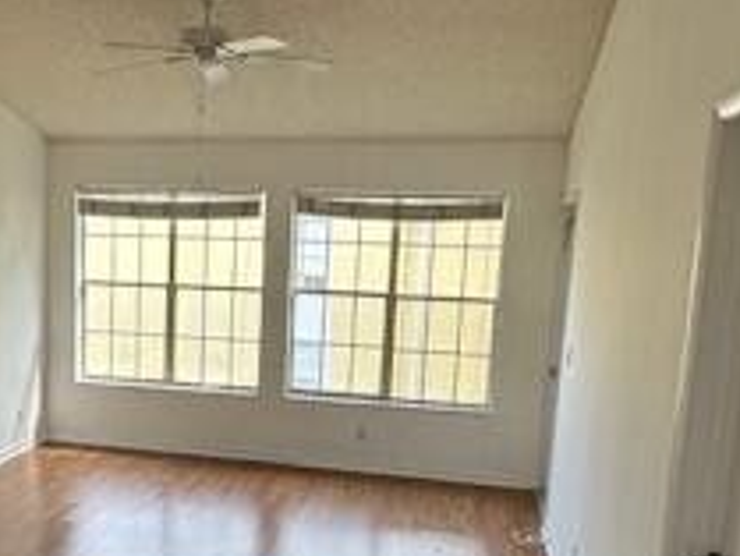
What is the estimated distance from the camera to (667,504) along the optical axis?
2.34 m

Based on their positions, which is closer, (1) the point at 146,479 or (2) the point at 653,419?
(2) the point at 653,419

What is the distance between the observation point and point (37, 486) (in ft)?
19.0

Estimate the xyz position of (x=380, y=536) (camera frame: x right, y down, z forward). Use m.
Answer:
(0.03, 1.57, 5.29)

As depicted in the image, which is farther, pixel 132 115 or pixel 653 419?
pixel 132 115

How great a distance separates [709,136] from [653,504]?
38.4 inches

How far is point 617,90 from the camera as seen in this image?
14.0 feet

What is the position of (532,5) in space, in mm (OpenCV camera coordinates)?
(720, -1274, 4706)

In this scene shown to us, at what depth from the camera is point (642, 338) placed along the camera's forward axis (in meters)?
3.04

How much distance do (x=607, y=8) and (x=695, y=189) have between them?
2.51 metres

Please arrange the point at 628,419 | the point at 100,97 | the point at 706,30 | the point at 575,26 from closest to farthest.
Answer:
the point at 706,30, the point at 628,419, the point at 575,26, the point at 100,97

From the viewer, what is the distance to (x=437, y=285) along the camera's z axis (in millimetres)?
6998

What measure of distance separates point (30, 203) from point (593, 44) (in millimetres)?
4210

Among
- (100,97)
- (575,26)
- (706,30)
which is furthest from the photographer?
(100,97)

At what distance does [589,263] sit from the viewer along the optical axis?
479 centimetres

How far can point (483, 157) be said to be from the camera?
680 centimetres

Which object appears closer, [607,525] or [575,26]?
[607,525]

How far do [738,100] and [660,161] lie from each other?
0.87 m

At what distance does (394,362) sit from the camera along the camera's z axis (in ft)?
23.0

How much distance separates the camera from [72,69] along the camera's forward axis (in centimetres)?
562

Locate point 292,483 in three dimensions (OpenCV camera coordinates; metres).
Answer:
(-0.61, 1.54, 6.46)

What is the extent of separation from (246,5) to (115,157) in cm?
277

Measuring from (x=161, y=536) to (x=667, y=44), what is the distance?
140 inches
